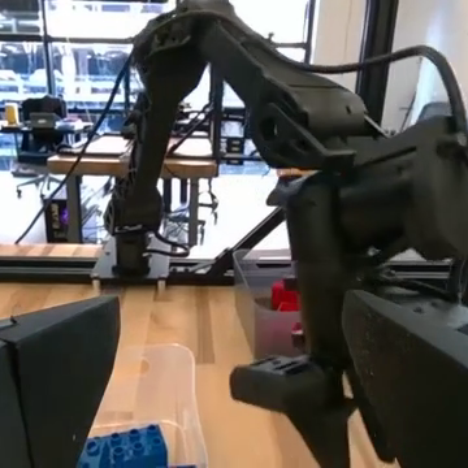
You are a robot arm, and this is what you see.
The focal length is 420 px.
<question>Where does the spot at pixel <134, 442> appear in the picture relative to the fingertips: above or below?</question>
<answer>below</answer>
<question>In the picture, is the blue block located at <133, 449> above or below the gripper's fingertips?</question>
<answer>below</answer>
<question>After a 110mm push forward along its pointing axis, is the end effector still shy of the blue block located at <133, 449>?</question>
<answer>yes</answer>
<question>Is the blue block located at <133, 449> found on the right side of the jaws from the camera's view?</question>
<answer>no</answer>
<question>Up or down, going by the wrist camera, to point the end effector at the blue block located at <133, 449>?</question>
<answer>down</answer>
